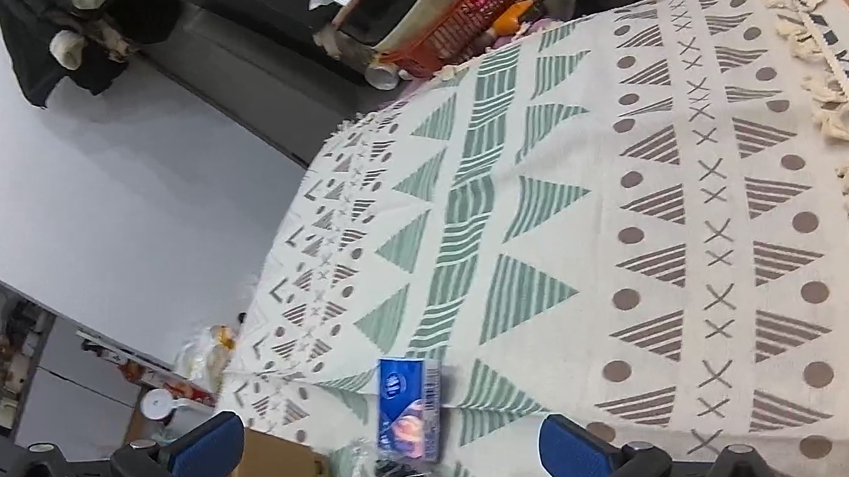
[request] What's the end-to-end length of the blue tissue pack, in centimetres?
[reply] 6.9 cm
